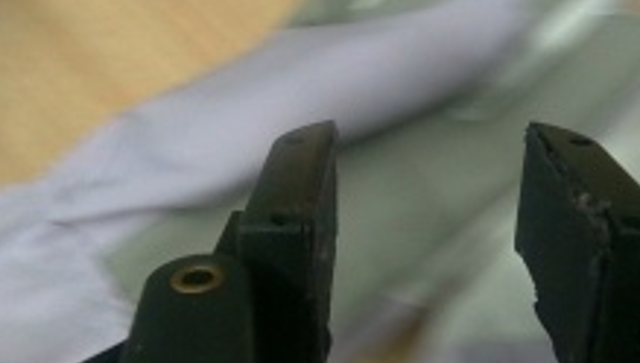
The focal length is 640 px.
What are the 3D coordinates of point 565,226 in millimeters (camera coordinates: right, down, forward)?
(31, 6, 79)

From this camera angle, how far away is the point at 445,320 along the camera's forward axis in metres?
0.168

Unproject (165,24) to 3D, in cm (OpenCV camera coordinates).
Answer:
(-5.8, -5.9, 24.3)

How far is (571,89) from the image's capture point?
0.200m

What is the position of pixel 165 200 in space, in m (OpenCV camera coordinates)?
(-0.044, 0.005, 0.185)

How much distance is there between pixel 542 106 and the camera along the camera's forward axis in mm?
199

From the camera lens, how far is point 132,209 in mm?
191

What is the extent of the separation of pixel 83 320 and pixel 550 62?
16.7cm

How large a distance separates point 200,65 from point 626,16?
0.498 ft

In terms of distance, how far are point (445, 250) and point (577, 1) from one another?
0.332 ft

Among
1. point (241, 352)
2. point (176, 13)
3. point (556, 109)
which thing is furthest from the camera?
point (176, 13)

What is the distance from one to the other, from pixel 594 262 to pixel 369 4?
0.170 m

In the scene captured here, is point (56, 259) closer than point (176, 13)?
Yes

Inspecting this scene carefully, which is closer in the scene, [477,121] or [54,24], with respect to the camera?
[477,121]

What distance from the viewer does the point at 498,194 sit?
0.184 meters

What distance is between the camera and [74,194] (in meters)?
0.208

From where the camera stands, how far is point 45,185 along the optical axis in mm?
218

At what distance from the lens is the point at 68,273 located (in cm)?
19.8

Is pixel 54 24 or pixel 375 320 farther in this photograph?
pixel 54 24

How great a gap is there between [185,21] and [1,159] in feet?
0.264

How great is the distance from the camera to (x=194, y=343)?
60mm

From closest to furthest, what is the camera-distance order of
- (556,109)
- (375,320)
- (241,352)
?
(241,352)
(375,320)
(556,109)

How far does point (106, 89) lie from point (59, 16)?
0.144 ft
